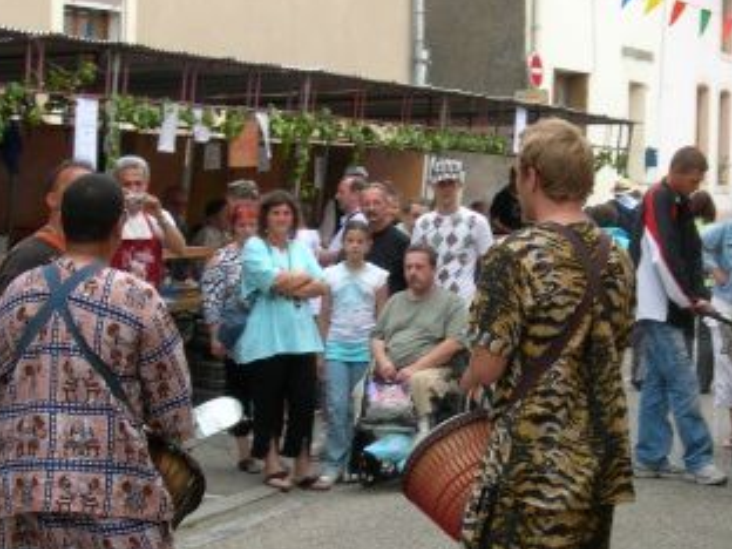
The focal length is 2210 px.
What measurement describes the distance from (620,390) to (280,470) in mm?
7359

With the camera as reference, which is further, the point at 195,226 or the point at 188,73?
the point at 195,226

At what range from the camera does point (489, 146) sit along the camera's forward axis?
2250 centimetres

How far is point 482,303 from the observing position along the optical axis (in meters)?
6.10

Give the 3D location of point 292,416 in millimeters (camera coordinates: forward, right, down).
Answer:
(13477, -451, 865)

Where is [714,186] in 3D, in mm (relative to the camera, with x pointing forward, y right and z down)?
(42223, 6686, -1695)

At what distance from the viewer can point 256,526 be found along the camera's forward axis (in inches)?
468

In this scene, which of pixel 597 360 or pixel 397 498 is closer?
pixel 597 360

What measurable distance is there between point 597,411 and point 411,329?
22.7ft

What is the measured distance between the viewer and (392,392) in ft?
44.0

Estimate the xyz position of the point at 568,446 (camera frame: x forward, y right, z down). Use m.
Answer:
(6.10, 0.56, 0.48)

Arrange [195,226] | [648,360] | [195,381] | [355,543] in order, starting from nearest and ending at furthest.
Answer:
1. [355,543]
2. [648,360]
3. [195,381]
4. [195,226]

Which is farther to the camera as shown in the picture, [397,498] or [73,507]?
[397,498]

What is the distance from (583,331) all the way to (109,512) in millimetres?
1435

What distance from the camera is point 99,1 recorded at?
21.4m

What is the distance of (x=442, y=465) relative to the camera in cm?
643

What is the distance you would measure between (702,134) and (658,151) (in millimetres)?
3362

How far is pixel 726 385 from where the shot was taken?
15.1 metres

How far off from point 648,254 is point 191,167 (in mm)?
7096

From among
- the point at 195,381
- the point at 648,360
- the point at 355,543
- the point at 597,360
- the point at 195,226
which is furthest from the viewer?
the point at 195,226

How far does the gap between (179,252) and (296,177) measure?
3357mm

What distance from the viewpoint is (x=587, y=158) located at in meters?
6.25

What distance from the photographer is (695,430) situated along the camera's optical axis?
13.6m
